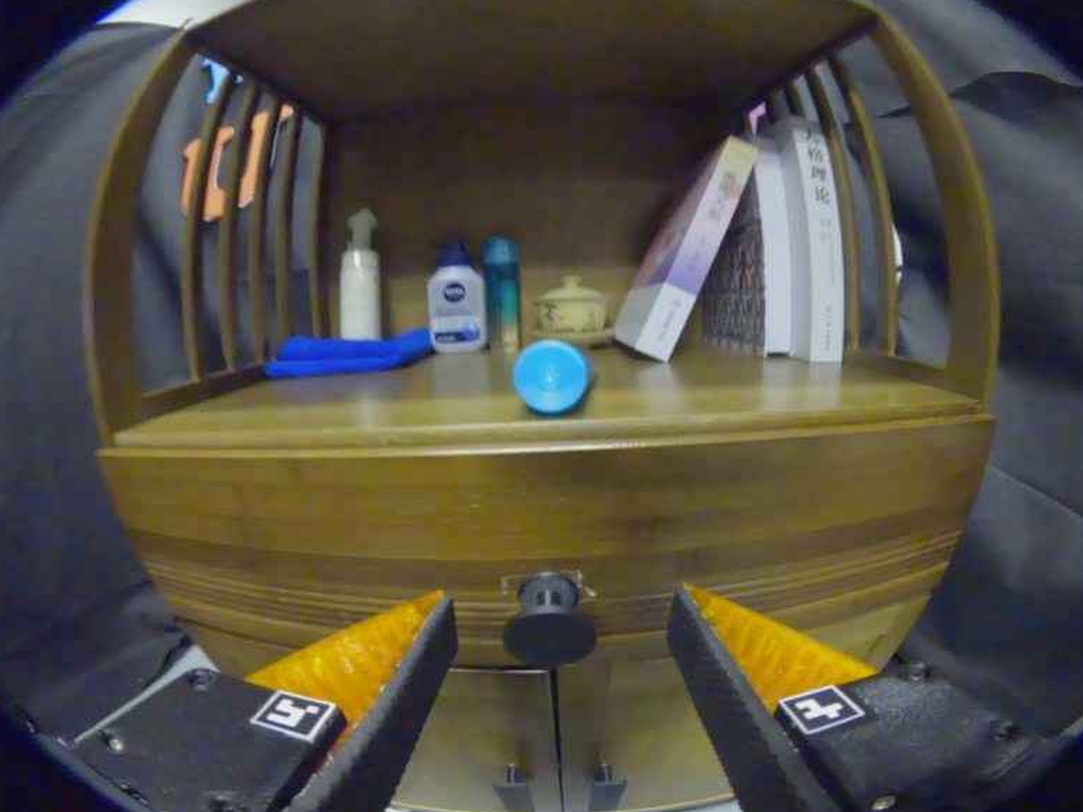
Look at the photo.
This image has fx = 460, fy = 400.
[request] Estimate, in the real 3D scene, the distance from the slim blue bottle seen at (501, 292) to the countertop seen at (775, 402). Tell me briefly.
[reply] Close to 34.8 cm.
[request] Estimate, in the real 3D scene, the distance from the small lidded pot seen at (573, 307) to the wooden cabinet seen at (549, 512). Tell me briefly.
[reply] Close to 29.5 cm.
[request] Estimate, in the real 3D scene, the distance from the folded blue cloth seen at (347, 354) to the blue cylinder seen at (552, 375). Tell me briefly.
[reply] Close to 25.5 cm.
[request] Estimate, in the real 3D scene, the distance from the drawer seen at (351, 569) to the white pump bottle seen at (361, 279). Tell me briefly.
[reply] Close to 37.4 cm.
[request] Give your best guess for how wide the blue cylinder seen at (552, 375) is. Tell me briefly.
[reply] Just about 3.3 cm.
